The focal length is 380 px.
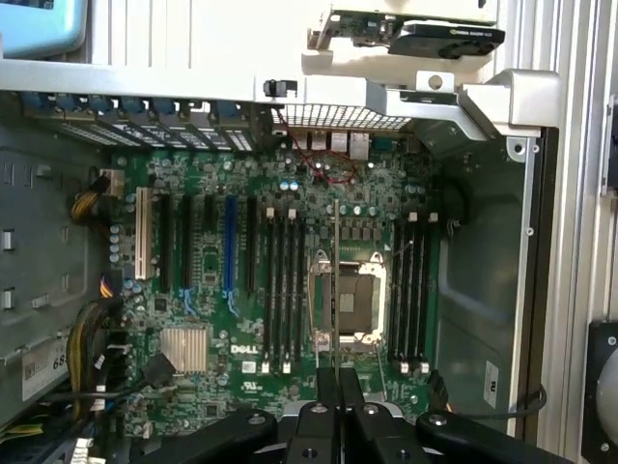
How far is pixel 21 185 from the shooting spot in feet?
0.835

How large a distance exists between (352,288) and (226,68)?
0.255 metres

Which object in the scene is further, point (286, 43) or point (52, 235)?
point (286, 43)

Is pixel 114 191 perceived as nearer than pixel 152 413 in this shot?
Yes

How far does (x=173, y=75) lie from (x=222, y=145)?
126mm

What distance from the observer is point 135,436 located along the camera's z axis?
1.240 ft

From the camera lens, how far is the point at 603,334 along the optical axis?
1.345ft

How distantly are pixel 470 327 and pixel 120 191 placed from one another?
0.339 metres

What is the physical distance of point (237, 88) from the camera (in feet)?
0.713

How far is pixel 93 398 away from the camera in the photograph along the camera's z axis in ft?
0.966

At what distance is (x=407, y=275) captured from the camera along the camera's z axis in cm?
38.3

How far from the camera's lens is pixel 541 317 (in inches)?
9.17

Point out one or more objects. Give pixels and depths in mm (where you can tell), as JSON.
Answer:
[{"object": "ram", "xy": [335, 290]}, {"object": "CPU socket", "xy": [349, 304], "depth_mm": 382}]

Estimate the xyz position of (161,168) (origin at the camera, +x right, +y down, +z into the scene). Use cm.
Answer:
(-14.2, -6.6, 36.8)

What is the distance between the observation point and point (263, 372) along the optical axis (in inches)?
14.97

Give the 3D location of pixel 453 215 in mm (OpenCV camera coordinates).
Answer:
(137, -20, 358)

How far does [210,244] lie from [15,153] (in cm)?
17.1
